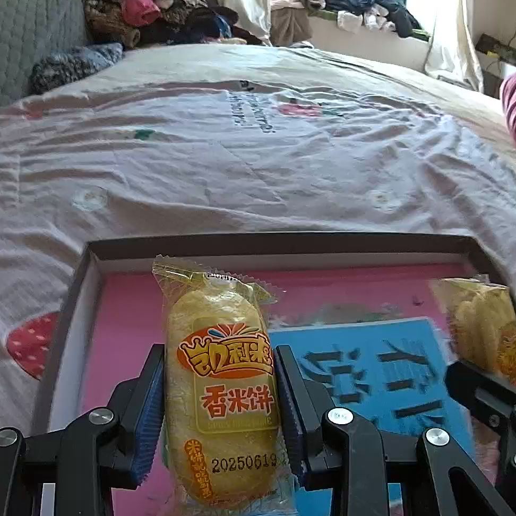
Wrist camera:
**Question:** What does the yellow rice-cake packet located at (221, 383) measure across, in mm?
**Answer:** About 34 mm.

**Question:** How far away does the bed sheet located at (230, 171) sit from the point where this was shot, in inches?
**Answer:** About 12.0 in.

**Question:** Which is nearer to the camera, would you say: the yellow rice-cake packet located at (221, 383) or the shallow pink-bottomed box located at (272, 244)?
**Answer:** The yellow rice-cake packet.

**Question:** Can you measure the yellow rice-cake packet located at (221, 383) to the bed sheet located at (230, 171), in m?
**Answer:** About 0.243 m.

